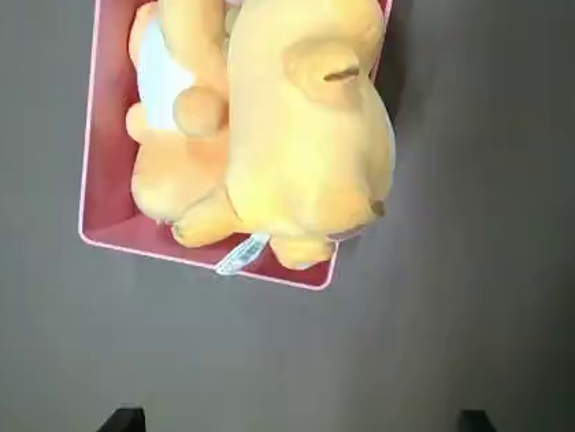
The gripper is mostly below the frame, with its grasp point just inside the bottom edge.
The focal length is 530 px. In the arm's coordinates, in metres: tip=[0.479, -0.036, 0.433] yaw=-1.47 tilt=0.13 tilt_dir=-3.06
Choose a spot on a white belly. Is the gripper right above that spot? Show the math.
White belly: at (162, 77)
Going straight down, the gripper lands at: (327, 243)
Gap right in the picture ≈ -0.139 m
Gap up in the picture ≈ 0.115 m
Picture right, in the arm's axes = (cos(yaw), sin(yaw)) = (cos(-1.47), sin(-1.47)) = (0.101, -0.995)
Picture up, in the arm's axes = (-sin(yaw), cos(yaw)) = (0.995, 0.101)
Move = gap right × picture right + gap up × picture up = -0.139 × (0.101, -0.995) + 0.115 × (0.995, 0.101) = (0.100, 0.150) m
Goal = tip + move = (0.479, -0.036) + (0.100, 0.150) = (0.579, 0.114) m
Length of the move = √(0.100² + 0.150²) = 0.180 m
Lined up (within 0.02 m)? 0.180 ≥ 0.02, so no
